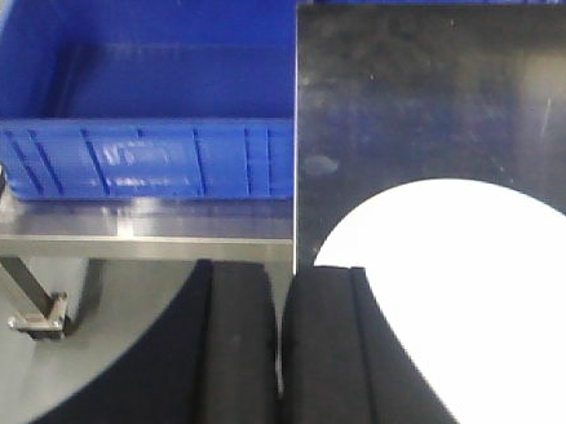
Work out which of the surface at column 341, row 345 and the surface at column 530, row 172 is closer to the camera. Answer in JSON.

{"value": "surface at column 341, row 345"}

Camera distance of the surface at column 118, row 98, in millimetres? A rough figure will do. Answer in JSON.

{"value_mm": 1016}

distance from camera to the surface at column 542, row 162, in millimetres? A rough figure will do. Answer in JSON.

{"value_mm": 442}

